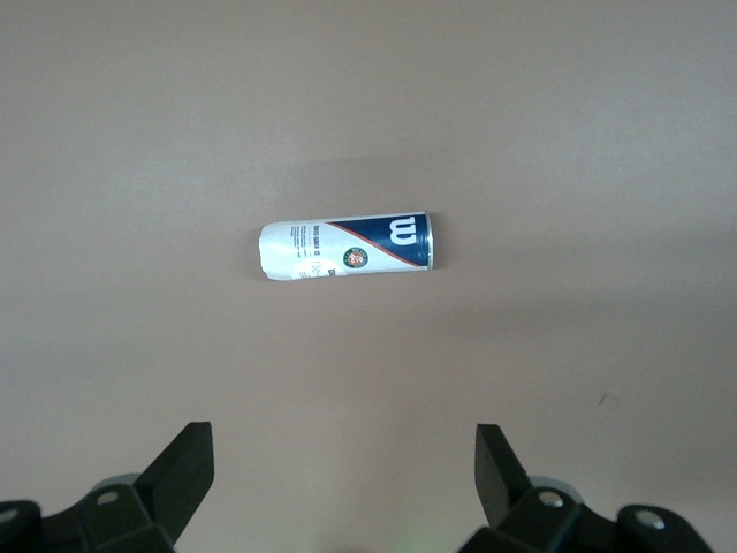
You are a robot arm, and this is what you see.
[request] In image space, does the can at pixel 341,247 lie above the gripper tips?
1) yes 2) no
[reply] 1) yes
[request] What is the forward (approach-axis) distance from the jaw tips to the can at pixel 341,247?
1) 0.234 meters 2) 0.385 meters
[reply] 2) 0.385 meters
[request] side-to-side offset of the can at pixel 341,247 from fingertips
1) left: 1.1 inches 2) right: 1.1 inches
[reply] 1) left: 1.1 inches
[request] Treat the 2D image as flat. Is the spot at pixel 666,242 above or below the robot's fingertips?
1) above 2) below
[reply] 1) above
